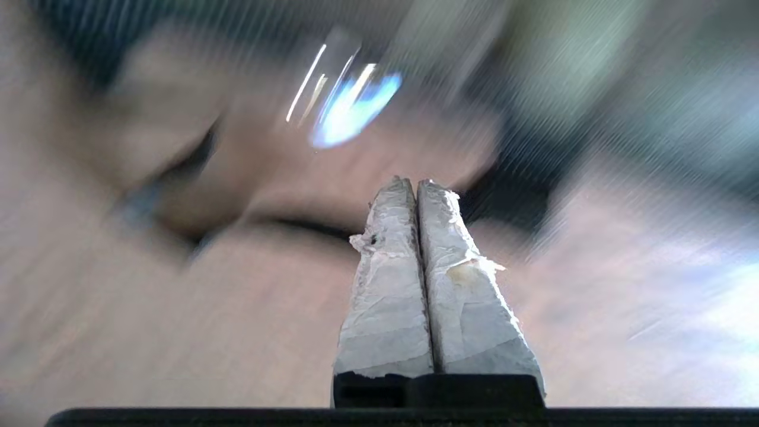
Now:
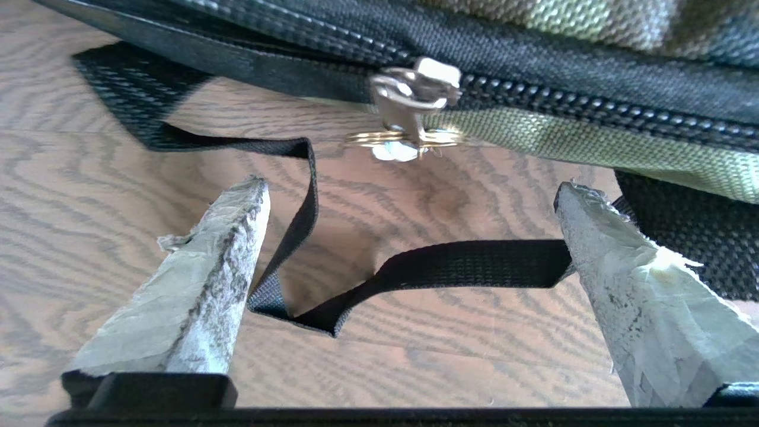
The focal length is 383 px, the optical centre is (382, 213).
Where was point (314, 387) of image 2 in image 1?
[250, 318]
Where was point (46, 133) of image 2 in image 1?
out of view
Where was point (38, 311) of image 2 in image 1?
out of view
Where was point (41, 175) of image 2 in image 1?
out of view
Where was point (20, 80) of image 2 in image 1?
out of view
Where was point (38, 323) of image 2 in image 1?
out of view
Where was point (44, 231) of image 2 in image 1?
out of view
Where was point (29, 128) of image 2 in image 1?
out of view
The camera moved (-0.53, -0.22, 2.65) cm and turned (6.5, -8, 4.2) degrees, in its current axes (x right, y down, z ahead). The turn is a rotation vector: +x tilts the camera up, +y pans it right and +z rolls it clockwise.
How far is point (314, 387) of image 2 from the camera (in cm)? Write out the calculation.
Same point in image 1: (250, 318)
Lens distortion: small
Corrected for the turn = (250, 318) rotated by (-6.5, 8, -4.2) degrees = (313, 369)
Disparity in y = 369 − 387 = -18 px
Pixels from centre = 369 − 213 = 156 px
Depth = (focal length × move down − pixels from centre × move ahead) ÷ disparity = (383 × (-0.22) − 156 × 2.65) ÷ (-18) = (-84.26 − 413.4) ÷ (-18) = -497.66 ÷ (-18) = 27.6 cm
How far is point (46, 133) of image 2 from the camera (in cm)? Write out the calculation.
Same point in image 1: out of view, so can't triangulate
Depth ≈ 26.4 cm
